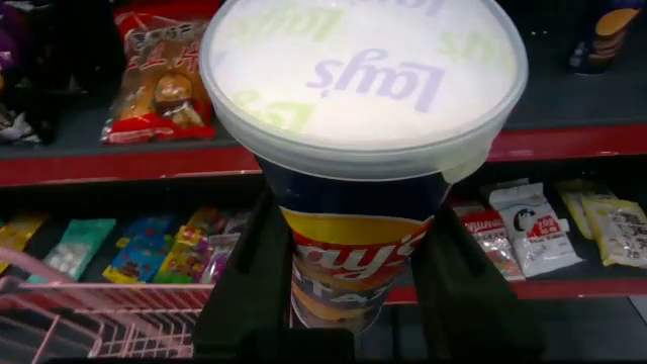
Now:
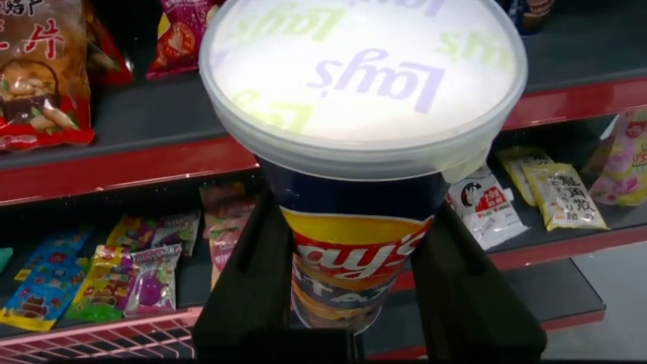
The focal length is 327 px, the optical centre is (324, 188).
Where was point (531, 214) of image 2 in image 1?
[587, 247]
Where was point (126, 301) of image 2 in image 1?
[201, 276]
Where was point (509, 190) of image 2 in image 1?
[564, 221]
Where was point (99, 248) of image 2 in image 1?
[182, 228]
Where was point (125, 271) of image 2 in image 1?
[202, 250]
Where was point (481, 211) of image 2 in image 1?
[533, 237]
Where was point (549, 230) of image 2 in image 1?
[605, 265]
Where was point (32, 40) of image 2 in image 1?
[181, 58]
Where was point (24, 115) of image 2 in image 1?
[169, 113]
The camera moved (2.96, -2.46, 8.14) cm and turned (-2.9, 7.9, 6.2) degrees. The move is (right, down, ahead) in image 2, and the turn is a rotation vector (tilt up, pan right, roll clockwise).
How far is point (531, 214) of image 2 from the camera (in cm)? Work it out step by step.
Same point in image 1: (587, 247)
Lens distortion: small
With the camera's turn undone = (587, 247) rotated by (2.9, -7.9, -6.2) degrees = (522, 202)
Disparity in y = 202 − 214 = -12 px
Pixels from centre = 202 − 188 = 14 px
Depth = (focal length × move down − pixels from centre × move ahead) ÷ disparity = (327 × (-2.46) − 14 × 8.14) ÷ (-12) = (-804.42 − 113.96) ÷ (-12) = -918.38 ÷ (-12) = 76.5 cm
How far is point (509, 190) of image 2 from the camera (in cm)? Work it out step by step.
Same point in image 1: (564, 221)
Lens distortion: small
With the camera's turn undone = (564, 221) rotated by (2.9, -7.9, -6.2) degrees = (501, 181)
Disparity in y = 181 − 190 = -9 px, too small to triangulate
Estimated depth ≈ 77.4 cm
